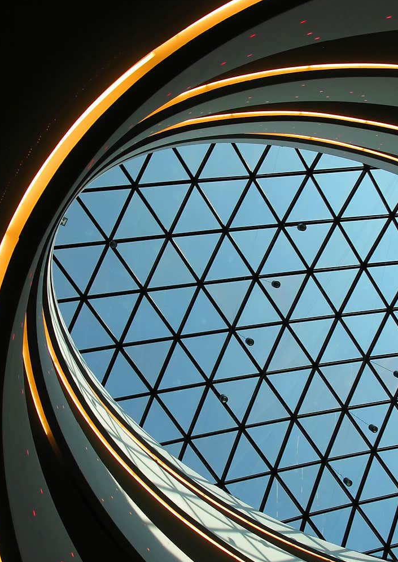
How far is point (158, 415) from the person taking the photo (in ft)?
73.2

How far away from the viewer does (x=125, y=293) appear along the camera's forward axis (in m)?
21.2

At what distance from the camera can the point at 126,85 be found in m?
5.97

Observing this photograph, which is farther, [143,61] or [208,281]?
[208,281]

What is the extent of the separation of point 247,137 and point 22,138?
41.0ft

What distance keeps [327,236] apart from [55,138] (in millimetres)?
19232

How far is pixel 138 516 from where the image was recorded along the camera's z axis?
1307 cm

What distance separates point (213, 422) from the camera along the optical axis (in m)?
23.2

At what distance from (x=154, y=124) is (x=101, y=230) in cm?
1176

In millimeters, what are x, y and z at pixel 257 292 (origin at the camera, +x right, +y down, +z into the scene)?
(2862, 559, 23002)

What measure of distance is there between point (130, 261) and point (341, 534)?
1831cm

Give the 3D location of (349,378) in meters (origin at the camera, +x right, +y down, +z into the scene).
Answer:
(7.91, 5.14, 24.72)

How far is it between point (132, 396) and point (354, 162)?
1521cm

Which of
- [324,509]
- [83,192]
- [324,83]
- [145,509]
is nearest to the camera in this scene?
[324,83]

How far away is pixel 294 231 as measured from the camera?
74.5 ft

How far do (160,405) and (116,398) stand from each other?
2.15 meters

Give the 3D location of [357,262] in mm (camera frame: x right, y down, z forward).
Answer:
(7901, -895, 23727)

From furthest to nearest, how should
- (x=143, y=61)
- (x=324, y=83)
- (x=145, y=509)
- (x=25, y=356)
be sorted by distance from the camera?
(x=145, y=509), (x=324, y=83), (x=25, y=356), (x=143, y=61)

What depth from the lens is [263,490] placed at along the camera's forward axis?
2391cm

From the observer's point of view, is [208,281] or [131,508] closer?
[131,508]

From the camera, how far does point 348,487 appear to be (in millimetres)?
25004

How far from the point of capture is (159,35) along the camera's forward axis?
5.67m
